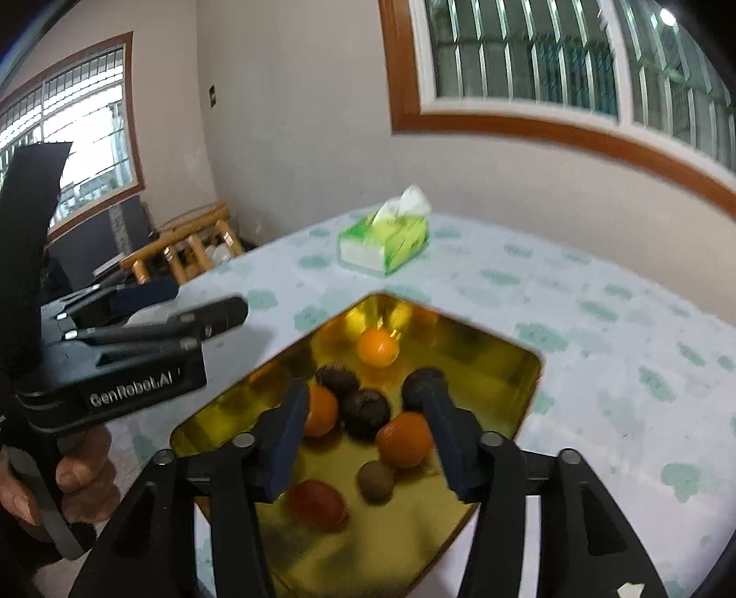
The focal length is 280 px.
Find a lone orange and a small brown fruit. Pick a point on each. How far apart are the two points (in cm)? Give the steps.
Lone orange: pixel (378, 347), depth ≈ 24.8 cm
Small brown fruit: pixel (376, 481), depth ≈ 15.5 cm
Gap across the image ≈ 7.5 cm
Depth gap = 24.8 - 15.5 = 9.3 cm
Straight-line distance = √(gap across the image² + depth gap²) = √(7.5² + 9.3²) = 11.9 cm
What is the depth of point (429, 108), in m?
0.787
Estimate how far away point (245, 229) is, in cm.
209.6
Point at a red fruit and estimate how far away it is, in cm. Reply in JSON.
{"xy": [318, 504], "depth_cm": 13.7}
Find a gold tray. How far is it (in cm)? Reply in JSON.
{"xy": [529, 364], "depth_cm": 19.6}
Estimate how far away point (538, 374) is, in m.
0.177
